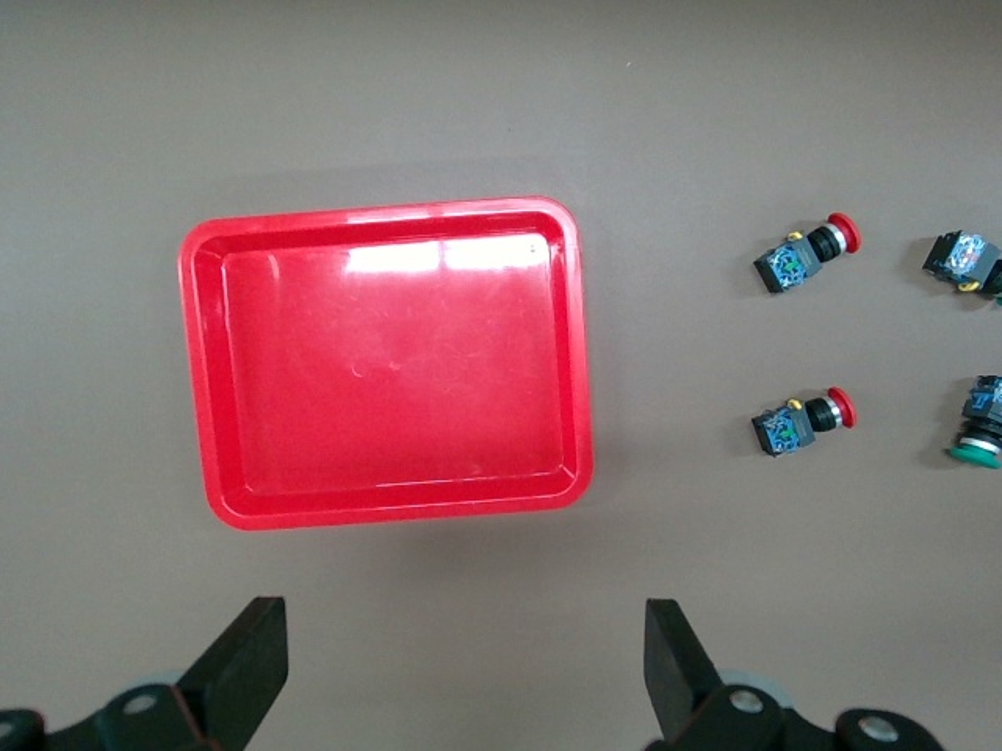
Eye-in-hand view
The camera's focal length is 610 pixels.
Question: The red tray seen at 384,360 — how wide is it in reality? Tell me briefly.
Answer: I'd estimate 13 in.

